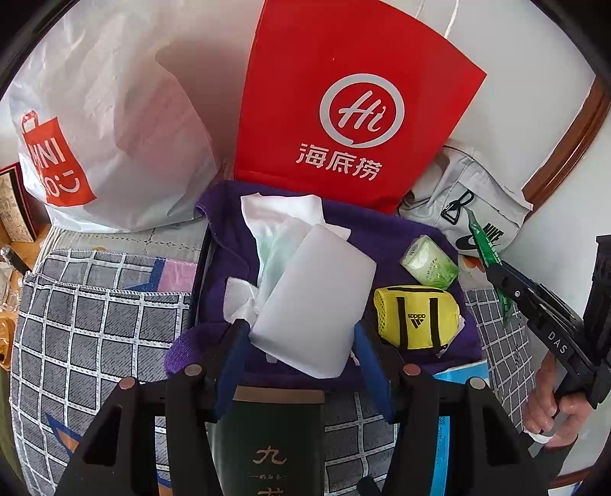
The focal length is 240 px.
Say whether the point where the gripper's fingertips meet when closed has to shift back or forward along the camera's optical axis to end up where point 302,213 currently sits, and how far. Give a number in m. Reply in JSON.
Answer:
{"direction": "forward", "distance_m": 0.090}

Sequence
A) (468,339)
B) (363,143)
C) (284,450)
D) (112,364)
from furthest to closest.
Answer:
1. (468,339)
2. (363,143)
3. (112,364)
4. (284,450)

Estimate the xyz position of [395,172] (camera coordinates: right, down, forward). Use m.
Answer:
(0.112, -0.111, 0.249)

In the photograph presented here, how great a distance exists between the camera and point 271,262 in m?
0.20

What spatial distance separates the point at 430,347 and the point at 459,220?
212 millimetres

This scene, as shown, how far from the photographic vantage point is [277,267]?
19.8cm

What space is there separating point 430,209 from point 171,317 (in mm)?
368

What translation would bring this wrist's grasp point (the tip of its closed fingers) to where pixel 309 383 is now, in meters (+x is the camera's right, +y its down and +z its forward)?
(0.006, 0.057, 0.036)

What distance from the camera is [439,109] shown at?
172mm

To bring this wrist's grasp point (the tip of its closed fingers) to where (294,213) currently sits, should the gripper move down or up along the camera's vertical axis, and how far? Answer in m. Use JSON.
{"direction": "up", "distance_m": 0.085}

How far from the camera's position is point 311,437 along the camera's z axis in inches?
4.88

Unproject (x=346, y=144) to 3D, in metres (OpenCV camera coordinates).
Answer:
(0.047, -0.125, 0.217)

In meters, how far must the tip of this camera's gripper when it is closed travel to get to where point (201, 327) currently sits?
0.09

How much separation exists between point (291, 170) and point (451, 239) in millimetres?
284

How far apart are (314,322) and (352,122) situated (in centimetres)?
19.1

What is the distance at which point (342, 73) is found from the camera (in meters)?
0.15

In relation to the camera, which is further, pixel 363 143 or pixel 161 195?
pixel 363 143

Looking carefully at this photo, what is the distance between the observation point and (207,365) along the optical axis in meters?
0.07

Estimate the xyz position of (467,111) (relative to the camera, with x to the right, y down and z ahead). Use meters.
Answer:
(0.288, -0.267, 0.263)

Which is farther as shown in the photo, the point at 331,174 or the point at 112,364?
the point at 331,174

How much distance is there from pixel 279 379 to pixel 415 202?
314 millimetres

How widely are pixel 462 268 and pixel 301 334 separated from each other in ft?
1.30

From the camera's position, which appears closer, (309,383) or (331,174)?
(309,383)

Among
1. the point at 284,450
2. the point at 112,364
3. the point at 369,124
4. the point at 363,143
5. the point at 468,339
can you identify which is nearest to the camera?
the point at 284,450

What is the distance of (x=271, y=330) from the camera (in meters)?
0.10

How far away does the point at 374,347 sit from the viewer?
0.291 feet

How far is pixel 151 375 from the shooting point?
15.8 centimetres
